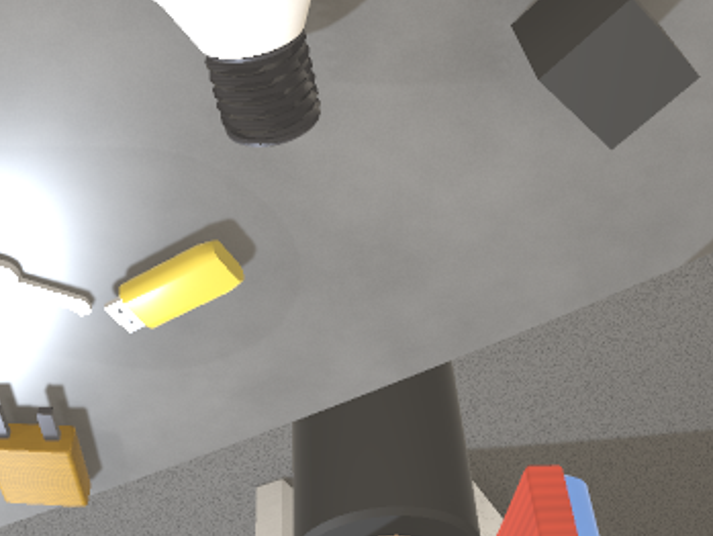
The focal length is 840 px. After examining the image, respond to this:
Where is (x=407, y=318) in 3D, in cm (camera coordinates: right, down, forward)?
(1.8, 1.8, 29.9)

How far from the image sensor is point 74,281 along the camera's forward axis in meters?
0.278

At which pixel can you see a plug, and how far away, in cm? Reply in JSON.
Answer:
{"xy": [176, 287], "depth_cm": 27.0}

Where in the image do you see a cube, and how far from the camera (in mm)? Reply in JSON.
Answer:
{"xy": [601, 52], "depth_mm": 197}

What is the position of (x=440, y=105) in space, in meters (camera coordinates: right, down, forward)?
(0.025, -0.047, 0.242)

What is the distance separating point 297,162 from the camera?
0.252 meters

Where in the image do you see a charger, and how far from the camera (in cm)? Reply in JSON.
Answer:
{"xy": [35, 459], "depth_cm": 32.3}

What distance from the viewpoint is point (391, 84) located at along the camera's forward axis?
236mm

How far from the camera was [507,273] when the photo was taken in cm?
28.8

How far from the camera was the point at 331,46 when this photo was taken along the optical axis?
0.744 feet

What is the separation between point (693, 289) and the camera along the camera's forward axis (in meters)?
1.175

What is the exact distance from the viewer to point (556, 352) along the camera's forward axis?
1.249 meters

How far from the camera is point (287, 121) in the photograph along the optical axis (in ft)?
0.662

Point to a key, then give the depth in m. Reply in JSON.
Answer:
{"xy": [11, 287], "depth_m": 0.273}
